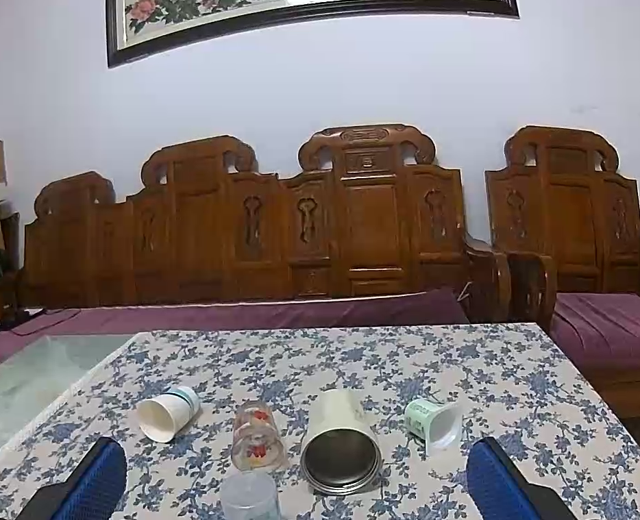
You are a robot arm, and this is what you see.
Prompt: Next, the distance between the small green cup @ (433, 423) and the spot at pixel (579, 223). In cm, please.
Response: ~136.6 cm

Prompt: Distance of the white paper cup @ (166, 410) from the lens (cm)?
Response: ~53.9 cm

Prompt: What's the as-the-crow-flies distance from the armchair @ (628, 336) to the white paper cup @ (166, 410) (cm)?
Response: ~116.2 cm

